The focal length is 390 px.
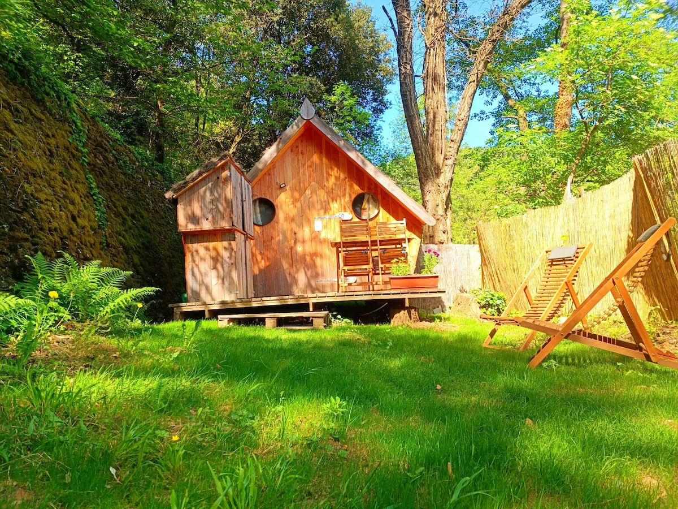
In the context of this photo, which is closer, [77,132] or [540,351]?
[540,351]

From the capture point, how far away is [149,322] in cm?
708

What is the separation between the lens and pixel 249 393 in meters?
2.80

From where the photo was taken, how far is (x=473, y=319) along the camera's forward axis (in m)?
9.01

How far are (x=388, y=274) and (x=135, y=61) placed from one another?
7924mm

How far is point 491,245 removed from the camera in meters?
10.1

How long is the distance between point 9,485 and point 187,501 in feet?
2.30

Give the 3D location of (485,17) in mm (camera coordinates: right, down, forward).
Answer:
(4939, -7966, 13281)

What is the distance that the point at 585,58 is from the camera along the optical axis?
41.1 ft

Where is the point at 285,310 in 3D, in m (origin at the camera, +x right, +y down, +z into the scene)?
(-1.33, 1.40, 9.84)

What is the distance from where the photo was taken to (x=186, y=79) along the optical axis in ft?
36.4

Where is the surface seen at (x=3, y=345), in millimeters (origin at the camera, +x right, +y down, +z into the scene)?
(-2794, 756, 3285)

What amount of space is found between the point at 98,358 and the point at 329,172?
8.07 meters

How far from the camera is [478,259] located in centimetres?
1176

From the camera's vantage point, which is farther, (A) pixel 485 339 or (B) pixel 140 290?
(A) pixel 485 339

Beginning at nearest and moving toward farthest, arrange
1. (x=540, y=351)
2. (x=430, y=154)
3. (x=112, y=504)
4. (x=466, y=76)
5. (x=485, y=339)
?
1. (x=112, y=504)
2. (x=540, y=351)
3. (x=485, y=339)
4. (x=430, y=154)
5. (x=466, y=76)

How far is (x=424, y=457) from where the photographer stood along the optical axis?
2033 millimetres

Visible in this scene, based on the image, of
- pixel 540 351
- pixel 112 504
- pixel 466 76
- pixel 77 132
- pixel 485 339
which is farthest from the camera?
pixel 466 76

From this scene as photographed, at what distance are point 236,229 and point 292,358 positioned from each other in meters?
3.83

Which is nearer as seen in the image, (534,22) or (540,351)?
(540,351)

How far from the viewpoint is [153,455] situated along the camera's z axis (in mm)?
1849

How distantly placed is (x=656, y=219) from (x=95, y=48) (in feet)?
41.6

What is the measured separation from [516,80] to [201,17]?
14.3m
